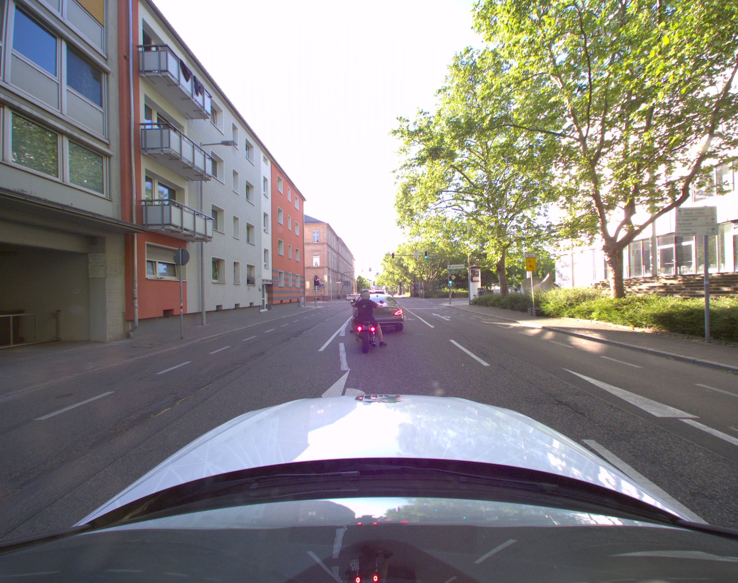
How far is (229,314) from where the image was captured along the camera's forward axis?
52.6 ft

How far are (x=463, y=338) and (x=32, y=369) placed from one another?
10.7 meters

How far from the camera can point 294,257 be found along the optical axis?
28243mm

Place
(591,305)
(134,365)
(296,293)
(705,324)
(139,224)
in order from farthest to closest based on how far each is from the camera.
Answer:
1. (296,293)
2. (591,305)
3. (139,224)
4. (705,324)
5. (134,365)

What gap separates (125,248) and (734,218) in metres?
31.4

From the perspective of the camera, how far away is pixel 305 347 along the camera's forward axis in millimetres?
7922

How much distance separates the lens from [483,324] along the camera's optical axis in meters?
12.5

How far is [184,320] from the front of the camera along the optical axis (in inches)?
488

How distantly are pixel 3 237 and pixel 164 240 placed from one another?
433 cm

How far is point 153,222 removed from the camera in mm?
9992

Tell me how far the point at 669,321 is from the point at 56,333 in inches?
766

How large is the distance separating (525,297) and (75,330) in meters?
20.3

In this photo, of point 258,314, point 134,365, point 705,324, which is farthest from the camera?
point 258,314

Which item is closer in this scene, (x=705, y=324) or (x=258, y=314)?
(x=705, y=324)

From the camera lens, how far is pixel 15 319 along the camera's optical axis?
793 centimetres

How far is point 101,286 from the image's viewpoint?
29.2 ft

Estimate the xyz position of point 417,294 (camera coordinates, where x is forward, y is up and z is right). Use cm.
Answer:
(7131, -110, 1125)

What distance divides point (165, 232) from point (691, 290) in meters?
24.1

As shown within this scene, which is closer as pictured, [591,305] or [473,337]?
[473,337]

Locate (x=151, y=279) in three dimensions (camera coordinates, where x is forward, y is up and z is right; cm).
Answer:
(1031, 40, -832)

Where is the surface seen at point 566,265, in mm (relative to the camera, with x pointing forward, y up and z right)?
(32134, 2773, 22384)

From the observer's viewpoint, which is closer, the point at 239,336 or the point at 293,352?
the point at 293,352

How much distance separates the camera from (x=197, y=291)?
1306 centimetres
